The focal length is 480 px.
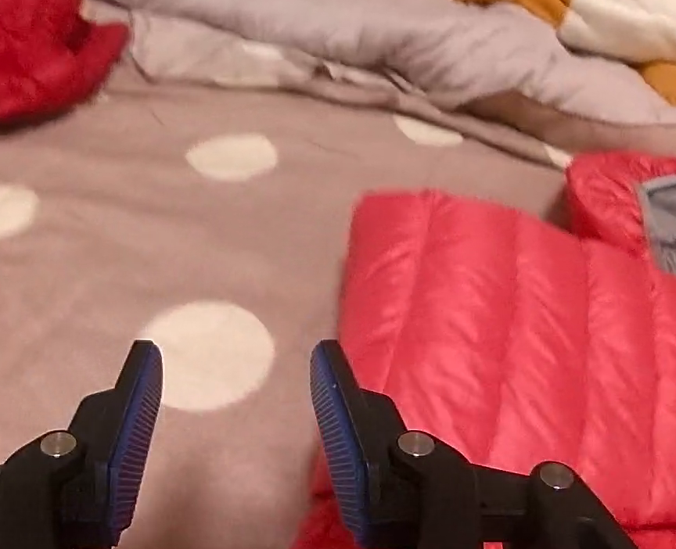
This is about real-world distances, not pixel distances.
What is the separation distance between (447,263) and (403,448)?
0.142m

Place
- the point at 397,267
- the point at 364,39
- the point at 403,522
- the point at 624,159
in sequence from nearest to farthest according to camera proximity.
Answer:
the point at 403,522 → the point at 397,267 → the point at 624,159 → the point at 364,39

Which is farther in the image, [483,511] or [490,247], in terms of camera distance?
[490,247]

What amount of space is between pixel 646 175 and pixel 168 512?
15.57 inches

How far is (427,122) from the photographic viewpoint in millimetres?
434

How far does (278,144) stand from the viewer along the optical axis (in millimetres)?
377

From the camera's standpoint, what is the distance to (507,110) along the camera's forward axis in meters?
0.424

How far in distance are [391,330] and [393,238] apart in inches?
1.93

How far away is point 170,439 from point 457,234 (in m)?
0.161

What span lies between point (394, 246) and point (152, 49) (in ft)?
1.385

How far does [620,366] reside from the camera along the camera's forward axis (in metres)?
0.183

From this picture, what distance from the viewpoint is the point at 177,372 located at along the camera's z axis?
0.727 ft

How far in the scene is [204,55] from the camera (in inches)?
19.21

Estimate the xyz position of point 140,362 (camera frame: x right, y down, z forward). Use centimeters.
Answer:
(-4.3, 2.0, 9.9)

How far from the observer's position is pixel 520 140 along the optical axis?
0.422 metres

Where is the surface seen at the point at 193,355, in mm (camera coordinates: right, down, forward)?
(-70, 41, 230)

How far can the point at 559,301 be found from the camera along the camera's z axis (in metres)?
0.208

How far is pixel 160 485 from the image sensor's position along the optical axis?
18.0 centimetres

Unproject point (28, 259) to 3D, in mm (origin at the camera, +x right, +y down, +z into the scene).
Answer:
(-186, -6, 251)

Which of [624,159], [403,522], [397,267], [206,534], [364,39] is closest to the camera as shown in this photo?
[403,522]

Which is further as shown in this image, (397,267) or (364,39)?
(364,39)

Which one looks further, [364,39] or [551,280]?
[364,39]

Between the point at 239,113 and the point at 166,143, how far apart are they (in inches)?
3.10
